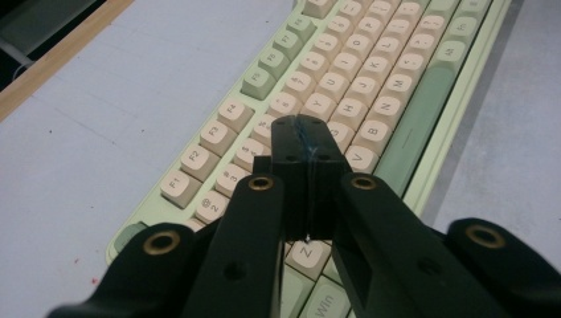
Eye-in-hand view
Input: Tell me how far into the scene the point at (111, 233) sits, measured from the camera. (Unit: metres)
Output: 0.201 metres
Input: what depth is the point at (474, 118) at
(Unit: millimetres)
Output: 182 millimetres
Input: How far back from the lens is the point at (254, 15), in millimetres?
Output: 290 millimetres
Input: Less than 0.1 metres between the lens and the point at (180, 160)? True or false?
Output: False
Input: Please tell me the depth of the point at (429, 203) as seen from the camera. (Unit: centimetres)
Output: 16.4 centimetres
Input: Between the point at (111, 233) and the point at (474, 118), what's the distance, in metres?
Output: 0.256 metres
